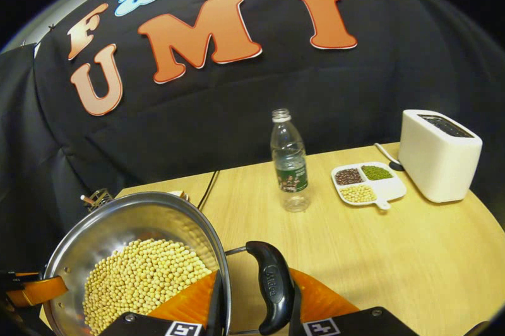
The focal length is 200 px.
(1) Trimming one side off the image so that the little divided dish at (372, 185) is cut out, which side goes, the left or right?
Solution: right
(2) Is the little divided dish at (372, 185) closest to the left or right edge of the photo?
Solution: right
